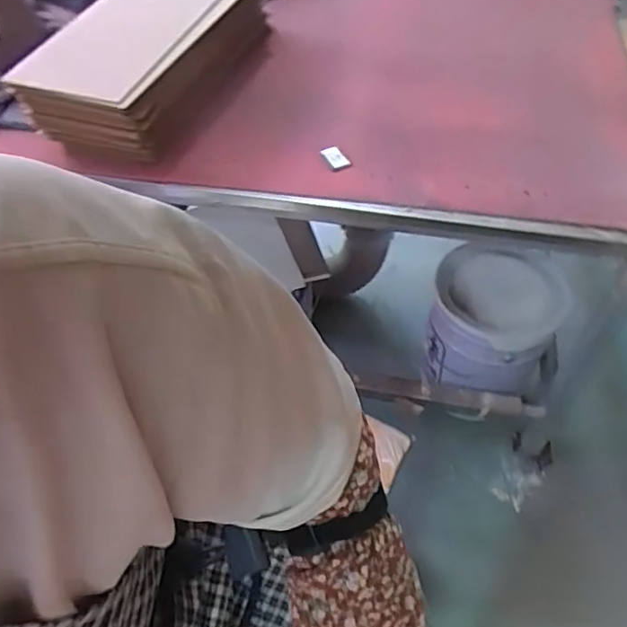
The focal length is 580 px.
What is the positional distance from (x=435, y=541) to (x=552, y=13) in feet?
3.662

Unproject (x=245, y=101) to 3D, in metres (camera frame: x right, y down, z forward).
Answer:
(-0.128, -0.401, 1.096)

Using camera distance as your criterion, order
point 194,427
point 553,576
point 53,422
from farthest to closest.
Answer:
point 553,576
point 194,427
point 53,422

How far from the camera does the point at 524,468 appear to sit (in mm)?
1364

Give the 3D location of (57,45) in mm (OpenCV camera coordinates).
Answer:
(-404, -424, 919)

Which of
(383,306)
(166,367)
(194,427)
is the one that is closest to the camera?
(166,367)

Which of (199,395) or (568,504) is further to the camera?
(568,504)

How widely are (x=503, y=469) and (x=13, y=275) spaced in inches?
53.85

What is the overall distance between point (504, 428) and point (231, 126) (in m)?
0.920

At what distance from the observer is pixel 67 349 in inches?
6.74

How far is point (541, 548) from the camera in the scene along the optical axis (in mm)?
1276

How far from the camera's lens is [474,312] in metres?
1.260

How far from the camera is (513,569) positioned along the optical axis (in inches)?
49.57

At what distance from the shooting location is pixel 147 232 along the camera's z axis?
0.196 metres

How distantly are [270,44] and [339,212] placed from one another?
444mm

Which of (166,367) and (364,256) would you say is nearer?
(166,367)

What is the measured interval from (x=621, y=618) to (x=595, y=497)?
0.247 meters

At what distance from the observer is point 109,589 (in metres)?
0.253

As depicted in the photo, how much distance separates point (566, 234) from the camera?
876 millimetres

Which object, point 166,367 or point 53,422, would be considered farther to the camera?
point 166,367

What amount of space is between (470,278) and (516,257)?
0.372 ft

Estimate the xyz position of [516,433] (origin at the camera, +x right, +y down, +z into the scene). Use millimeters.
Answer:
(481, 284, 1375)

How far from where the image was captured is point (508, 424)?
1.377 meters
